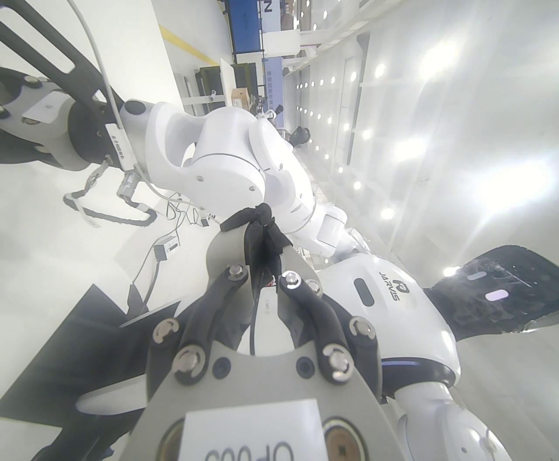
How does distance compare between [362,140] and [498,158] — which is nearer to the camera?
[498,158]

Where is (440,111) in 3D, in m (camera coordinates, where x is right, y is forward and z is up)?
(2.948, 3.347, 2.028)

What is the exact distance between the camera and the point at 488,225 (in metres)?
2.869

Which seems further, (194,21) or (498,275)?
(194,21)

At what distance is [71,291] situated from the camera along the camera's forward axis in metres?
0.277

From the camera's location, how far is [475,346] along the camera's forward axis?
2903 mm

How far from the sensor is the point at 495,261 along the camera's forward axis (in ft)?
1.385

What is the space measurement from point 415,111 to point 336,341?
5189mm

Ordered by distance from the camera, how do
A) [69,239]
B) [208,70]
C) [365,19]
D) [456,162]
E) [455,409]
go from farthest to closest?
[365,19], [456,162], [208,70], [455,409], [69,239]

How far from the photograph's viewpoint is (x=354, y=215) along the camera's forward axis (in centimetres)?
562.8

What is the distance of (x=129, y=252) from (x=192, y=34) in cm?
375.6

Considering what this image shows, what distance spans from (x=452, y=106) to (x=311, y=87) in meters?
4.815

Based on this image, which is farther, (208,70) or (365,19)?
(365,19)

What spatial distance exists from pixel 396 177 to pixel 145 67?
5017mm

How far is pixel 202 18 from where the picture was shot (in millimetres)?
3232

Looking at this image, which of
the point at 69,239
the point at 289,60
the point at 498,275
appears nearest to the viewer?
the point at 69,239

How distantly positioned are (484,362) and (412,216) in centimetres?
252.7

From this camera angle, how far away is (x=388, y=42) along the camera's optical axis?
4156 millimetres

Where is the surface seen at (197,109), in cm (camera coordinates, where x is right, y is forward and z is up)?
(-96.9, 264.8, 162.8)

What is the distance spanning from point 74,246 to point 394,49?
603.0 centimetres

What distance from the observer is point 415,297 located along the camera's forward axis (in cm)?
41.7

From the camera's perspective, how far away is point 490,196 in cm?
281.9

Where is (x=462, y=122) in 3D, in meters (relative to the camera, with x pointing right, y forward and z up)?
(3.041, 3.056, 1.667)
